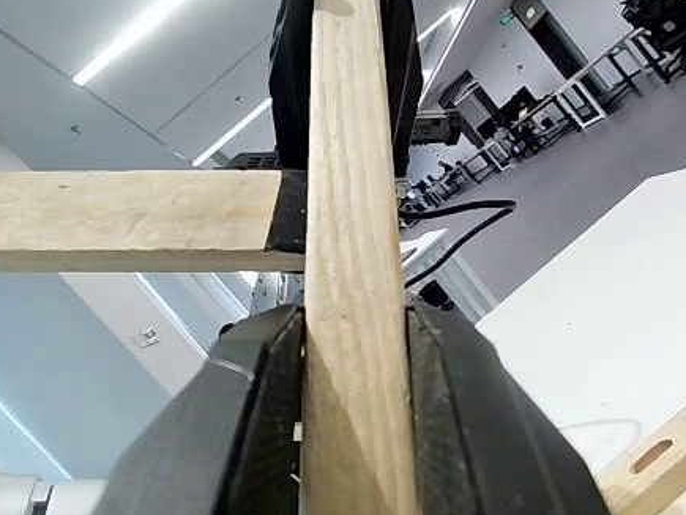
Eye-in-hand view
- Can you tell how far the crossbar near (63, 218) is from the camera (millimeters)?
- The camera is 144mm from the crossbar near (63, 218).
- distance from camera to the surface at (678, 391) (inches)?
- Estimated at 12.4in.
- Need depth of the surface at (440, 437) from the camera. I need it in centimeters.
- The depth is 6.6cm.
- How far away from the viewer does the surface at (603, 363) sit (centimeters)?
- 41.2cm, roughly.
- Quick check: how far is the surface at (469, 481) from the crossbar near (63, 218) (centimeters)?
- Approximately 13.6cm.
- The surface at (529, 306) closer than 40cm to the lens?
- Nope.
